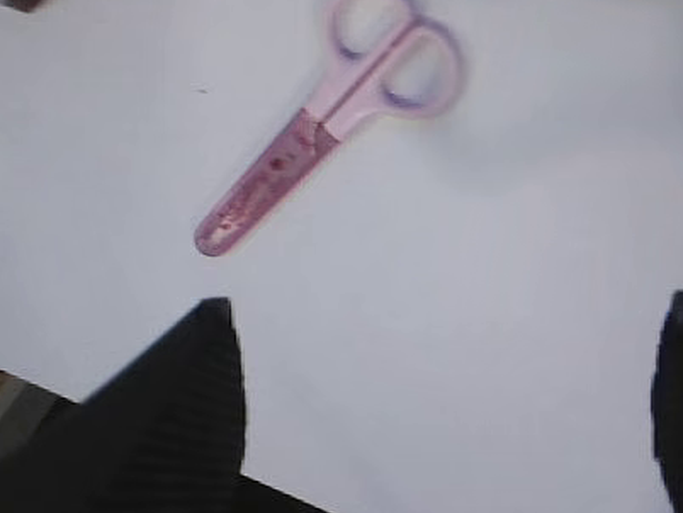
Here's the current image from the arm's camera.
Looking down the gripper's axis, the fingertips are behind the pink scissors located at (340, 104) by 6.9 inches.
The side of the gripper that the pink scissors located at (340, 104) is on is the left.
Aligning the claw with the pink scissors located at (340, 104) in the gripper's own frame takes 1.3 inches to the left and 1.4 inches down.
